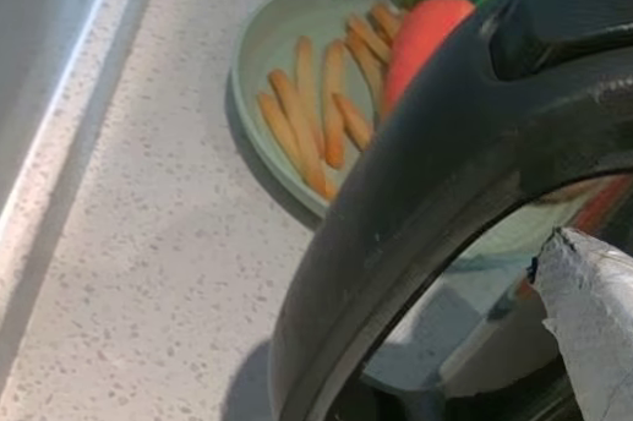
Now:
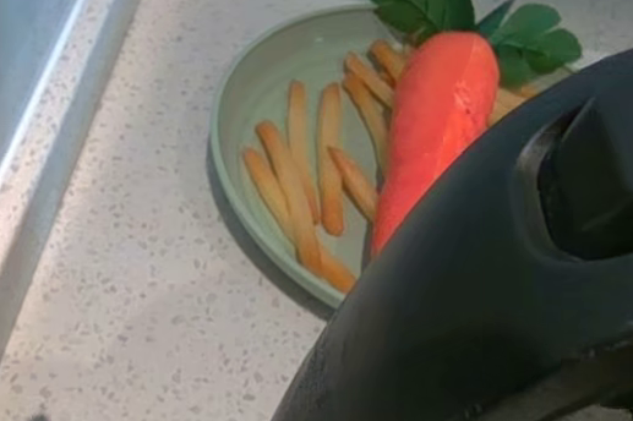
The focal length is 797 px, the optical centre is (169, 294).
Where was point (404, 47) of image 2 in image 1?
[400, 10]
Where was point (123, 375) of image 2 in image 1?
[154, 277]
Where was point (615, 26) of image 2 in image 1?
out of view
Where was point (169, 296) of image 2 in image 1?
[193, 215]
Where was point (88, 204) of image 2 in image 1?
[121, 136]
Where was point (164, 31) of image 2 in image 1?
out of view
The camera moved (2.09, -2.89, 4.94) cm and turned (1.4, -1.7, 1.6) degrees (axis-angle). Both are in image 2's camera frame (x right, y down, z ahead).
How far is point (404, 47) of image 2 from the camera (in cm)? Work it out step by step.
Match in image 1: (400, 10)
Lens distortion: small
With the camera's turn undone = (400, 10) rotated by (-1.4, 1.7, -1.6) degrees = (416, 23)
Parallax in y = 23 - 47 = -24 px
Pixels from centre = 23 - 294 = -271 px
Depth = (focal length × move down - pixels from centre × move ahead) / parallax = (797 × (-2.89) - (-271) × 4.94) / (-24) = (-2303.33 - (-1338.74)) / (-24) = -964.59 / (-24) = 40.2 cm
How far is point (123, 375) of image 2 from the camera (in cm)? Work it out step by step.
Match in image 1: (154, 277)
Lens distortion: small
With the camera's turn undone = (154, 277) rotated by (-1.4, 1.7, -1.6) degrees = (177, 297)
Parallax in y = 297 - 375 = -78 px
Pixels from centre = 297 - 294 = 3 px
Depth = (focal length × move down - pixels from centre × move ahead) / parallax = (797 × (-2.89) - 3 × 4.94) / (-78) = (-2303.33 - 14.82) / (-78) = -2318.15 / (-78) = 29.7 cm
